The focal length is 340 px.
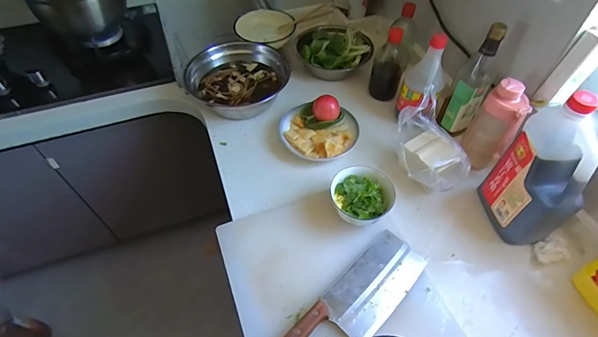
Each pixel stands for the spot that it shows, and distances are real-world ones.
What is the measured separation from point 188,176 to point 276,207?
0.868 m

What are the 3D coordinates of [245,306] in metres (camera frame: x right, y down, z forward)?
(-0.086, 0.222, 0.553)

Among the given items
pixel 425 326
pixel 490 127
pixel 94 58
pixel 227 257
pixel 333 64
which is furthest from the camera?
pixel 94 58

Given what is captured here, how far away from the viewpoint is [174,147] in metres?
1.299

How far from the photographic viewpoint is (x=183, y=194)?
4.788ft

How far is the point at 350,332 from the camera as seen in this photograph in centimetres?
51.8

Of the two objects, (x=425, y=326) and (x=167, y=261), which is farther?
(x=167, y=261)

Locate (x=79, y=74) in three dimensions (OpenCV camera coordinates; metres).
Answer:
(-0.638, -0.274, 0.997)

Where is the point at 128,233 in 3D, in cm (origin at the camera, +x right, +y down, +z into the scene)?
(-73.2, 27.7, 146.8)

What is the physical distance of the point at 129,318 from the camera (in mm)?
1336

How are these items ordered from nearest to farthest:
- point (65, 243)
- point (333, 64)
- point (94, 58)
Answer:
point (333, 64), point (94, 58), point (65, 243)

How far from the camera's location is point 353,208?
0.619m

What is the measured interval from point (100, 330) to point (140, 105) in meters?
0.961

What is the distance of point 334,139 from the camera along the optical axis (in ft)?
2.390

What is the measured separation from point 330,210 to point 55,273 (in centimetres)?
135.4

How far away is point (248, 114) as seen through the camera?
828 millimetres

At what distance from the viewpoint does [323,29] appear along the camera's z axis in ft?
3.116

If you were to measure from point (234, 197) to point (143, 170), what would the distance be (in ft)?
2.573

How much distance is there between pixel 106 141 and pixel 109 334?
2.527 feet

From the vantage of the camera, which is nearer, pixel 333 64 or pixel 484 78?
pixel 484 78

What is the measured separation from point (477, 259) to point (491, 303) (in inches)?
3.02

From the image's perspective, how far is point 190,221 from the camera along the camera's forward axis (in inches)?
58.52

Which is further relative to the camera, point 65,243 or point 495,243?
point 65,243
